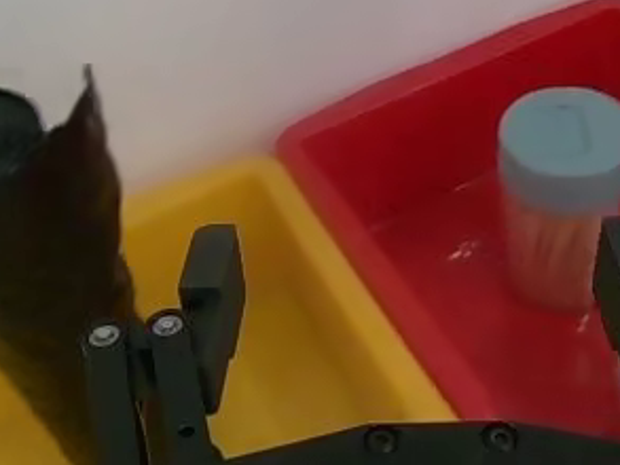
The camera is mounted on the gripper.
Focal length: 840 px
Prompt: Judging from the image, how far is the spot at pixel column 608, row 455 from the plain black roll @ column 5, row 250? (Unit: meters) A rough figure will do.
Response: 0.15 m.

Prompt: How far away from the viewer does the spot at pixel column 407, row 442 sit? (Unit: meters) A rough figure will do.
Response: 0.12 m.

Prompt: For the log: distance between the spot at pixel column 98, row 364 and the spot at pixel column 244, row 366? (Unit: meters) A rough figure will do.
Response: 0.20 m.

